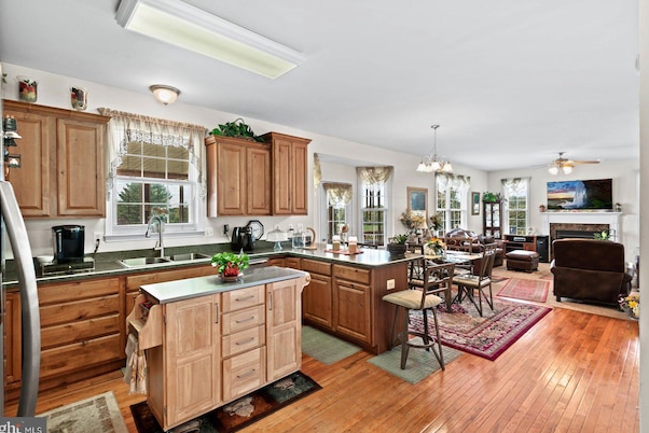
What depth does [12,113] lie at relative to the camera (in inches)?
98.9

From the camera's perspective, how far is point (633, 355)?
316 centimetres

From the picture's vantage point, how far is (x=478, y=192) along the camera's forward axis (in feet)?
31.4

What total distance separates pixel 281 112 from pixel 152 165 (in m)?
1.72

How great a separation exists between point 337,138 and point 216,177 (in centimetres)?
249

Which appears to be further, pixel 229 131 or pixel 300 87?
pixel 229 131

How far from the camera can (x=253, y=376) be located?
7.68ft

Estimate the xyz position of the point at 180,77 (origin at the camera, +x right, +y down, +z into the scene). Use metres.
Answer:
(-1.40, -1.36, 3.02)

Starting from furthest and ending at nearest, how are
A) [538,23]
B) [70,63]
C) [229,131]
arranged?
1. [229,131]
2. [70,63]
3. [538,23]

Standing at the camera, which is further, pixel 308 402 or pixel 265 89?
pixel 265 89

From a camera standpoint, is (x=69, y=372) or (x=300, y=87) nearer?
(x=69, y=372)

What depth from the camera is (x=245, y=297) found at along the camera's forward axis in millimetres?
2262

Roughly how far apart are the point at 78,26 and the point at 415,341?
4.03 m

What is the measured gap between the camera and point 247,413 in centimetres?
223

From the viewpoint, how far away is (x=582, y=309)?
180 inches

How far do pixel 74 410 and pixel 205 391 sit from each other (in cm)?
104

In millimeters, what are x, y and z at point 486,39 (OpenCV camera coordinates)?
(1218, -1336, 2387)

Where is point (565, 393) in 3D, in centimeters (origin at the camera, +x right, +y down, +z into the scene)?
(188, 138, 254)

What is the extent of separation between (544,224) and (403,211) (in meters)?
4.99

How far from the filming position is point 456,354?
3.15m

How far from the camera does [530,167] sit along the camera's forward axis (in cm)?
918

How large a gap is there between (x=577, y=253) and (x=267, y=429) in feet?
16.2

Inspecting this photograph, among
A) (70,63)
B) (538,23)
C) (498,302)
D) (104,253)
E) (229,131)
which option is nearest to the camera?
(538,23)
